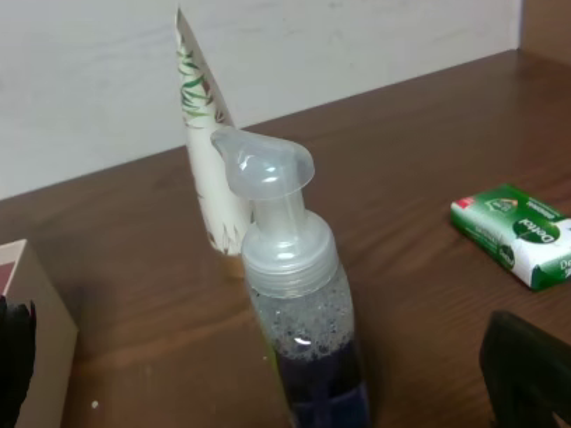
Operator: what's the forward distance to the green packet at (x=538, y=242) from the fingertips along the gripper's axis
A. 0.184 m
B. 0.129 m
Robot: A
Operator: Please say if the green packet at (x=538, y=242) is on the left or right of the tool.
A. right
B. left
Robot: A
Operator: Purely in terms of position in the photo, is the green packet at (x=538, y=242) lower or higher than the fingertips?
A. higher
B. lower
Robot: A
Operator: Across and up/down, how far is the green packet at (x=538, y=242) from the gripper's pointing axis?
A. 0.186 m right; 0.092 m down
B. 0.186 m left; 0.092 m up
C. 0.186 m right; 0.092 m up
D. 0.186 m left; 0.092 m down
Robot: A
